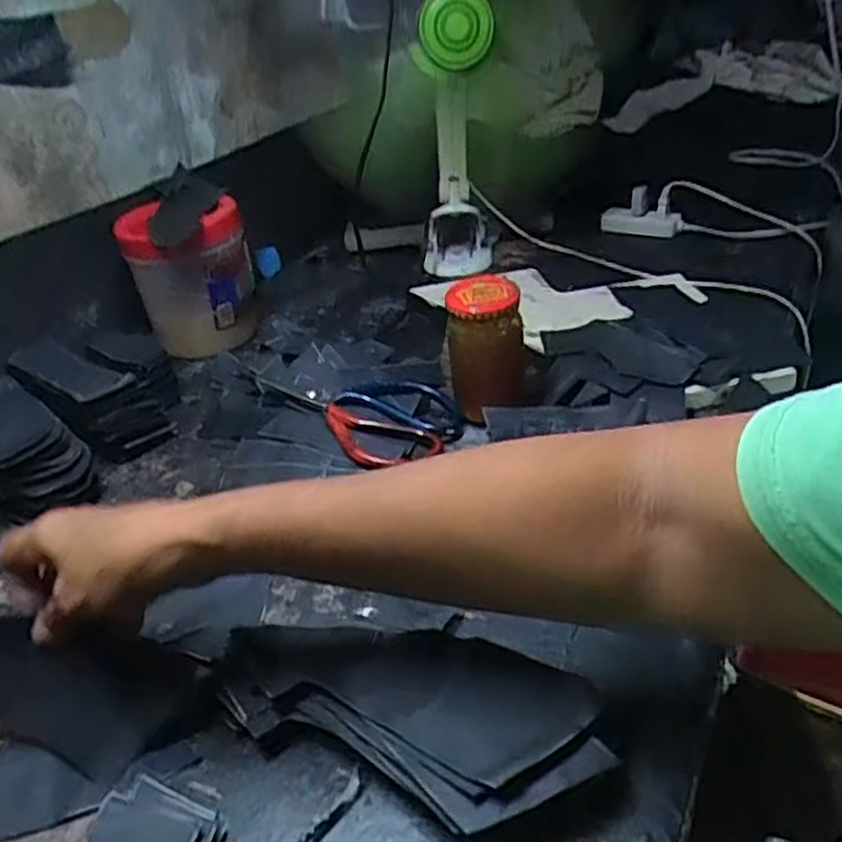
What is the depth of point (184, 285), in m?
0.722
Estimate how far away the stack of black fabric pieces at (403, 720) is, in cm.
38.1
